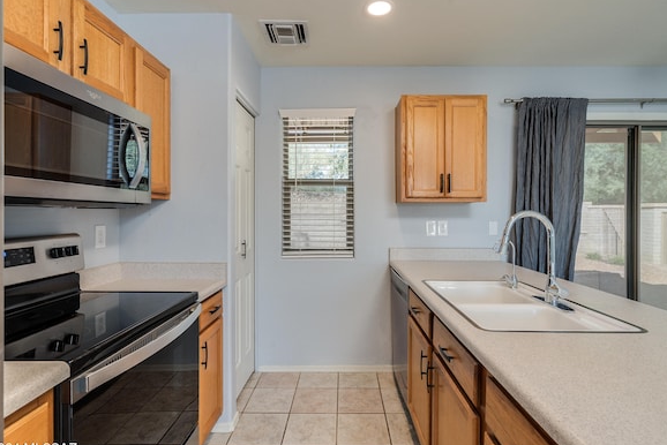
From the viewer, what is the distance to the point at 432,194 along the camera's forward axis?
8.38ft

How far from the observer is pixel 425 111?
100 inches

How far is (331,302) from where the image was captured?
2.88m

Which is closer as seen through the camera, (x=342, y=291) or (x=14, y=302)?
(x=14, y=302)

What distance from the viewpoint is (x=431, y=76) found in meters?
2.84

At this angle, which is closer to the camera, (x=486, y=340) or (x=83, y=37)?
(x=486, y=340)

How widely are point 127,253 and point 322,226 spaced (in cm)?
139

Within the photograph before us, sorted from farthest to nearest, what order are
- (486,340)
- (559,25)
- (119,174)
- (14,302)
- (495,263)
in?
(495,263), (559,25), (119,174), (14,302), (486,340)

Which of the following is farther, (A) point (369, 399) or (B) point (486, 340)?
(A) point (369, 399)

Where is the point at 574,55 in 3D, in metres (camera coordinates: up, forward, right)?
(1.28, 2.59, 1.85)

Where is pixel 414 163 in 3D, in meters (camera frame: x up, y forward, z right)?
(0.44, 2.56, 0.61)

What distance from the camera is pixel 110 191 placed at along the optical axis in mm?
1503

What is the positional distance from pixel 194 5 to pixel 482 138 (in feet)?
6.79

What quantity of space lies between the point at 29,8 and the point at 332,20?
1.50 metres

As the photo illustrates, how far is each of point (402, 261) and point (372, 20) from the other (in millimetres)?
1731

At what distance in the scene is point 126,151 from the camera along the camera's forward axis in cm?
159

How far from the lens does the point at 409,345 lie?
2072 millimetres

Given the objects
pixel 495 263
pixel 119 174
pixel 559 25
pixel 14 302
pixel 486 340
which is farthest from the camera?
pixel 495 263

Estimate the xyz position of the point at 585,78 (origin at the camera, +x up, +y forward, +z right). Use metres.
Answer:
(1.18, 2.77, 2.08)

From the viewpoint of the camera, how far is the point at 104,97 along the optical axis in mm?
1446

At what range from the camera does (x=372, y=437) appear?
200cm

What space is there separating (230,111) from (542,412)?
82.9 inches

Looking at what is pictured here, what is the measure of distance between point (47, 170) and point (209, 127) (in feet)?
3.41
